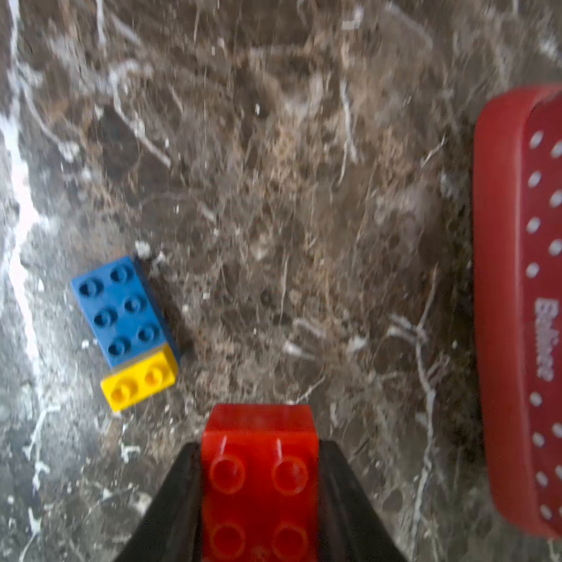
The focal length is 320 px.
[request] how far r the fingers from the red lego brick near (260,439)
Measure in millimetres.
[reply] Roughly 16 millimetres
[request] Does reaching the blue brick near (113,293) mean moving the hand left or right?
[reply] Left
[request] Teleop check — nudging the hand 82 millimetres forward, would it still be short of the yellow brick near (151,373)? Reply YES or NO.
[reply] NO
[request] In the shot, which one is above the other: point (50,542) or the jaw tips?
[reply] The jaw tips
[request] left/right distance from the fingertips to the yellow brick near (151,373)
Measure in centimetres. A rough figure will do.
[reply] Left 5 centimetres
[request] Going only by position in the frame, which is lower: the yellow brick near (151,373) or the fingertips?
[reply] The fingertips
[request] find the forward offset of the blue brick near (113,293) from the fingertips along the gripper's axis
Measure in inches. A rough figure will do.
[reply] Roughly 3 inches
